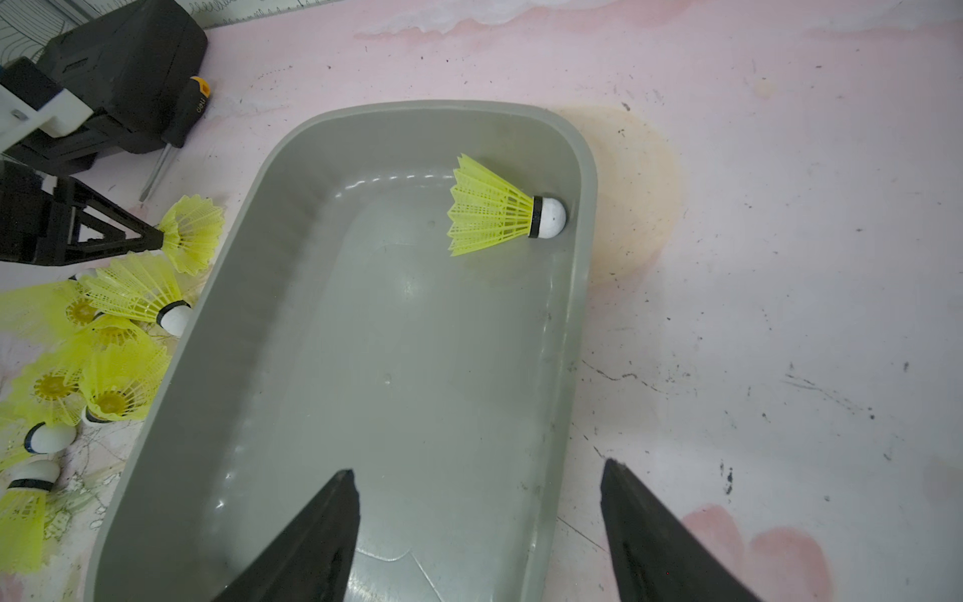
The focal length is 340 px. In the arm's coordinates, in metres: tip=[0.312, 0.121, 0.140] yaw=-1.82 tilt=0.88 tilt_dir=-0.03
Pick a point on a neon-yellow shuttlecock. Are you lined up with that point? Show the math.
Neon-yellow shuttlecock: at (192, 224)
Spot straight below the gripper: (529, 464)
Error right in the picture: about -0.328 m
Error up in the picture: about 0.199 m
Picture right, in the arm's axes = (cos(yaw), sin(yaw)) = (cos(-1.82), sin(-1.82)) = (-0.247, -0.969)
Picture up, in the arm's axes = (-sin(yaw), cos(yaw)) = (0.969, -0.247)
Move = error right * picture right + error up * picture up = -0.328 * (-0.247, -0.969) + 0.199 * (0.969, -0.247) = (0.274, 0.269) m
New position = tip + move = (0.312, 0.121) + (0.274, 0.269) = (0.586, 0.390) m
Distance to move = sqrt(0.274^2 + 0.269^2) = 0.384 m
Lined up (within 0.02 m)? 0.384 >= 0.02, so no
